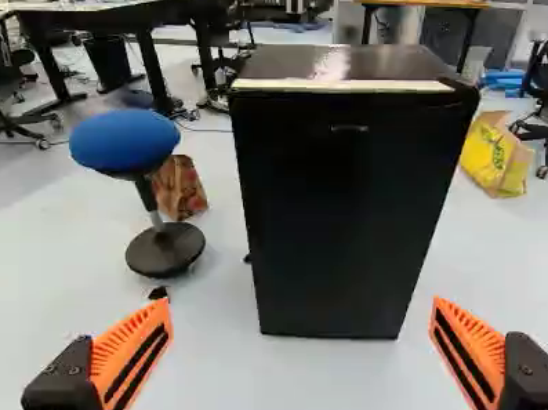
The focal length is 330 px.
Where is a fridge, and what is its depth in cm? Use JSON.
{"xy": [347, 221], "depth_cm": 76.6}
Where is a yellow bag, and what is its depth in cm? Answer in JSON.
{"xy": [494, 155], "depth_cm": 167.8}
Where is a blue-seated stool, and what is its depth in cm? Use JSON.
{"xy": [123, 141], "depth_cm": 91.5}
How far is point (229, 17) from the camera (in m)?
2.780
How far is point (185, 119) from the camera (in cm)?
252.0
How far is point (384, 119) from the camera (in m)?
0.609
